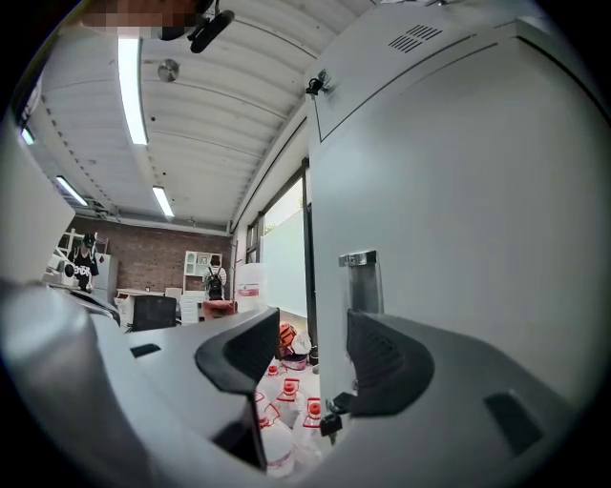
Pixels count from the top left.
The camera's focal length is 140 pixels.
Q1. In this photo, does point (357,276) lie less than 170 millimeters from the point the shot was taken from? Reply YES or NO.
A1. YES

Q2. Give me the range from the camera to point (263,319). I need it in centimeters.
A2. around 7.7 centimeters

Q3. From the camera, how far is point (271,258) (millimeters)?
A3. around 2342 millimeters

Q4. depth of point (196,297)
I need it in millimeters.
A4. around 2916 millimeters

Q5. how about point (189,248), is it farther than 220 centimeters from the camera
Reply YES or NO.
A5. YES

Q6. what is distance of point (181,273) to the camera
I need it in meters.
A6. around 3.123 meters

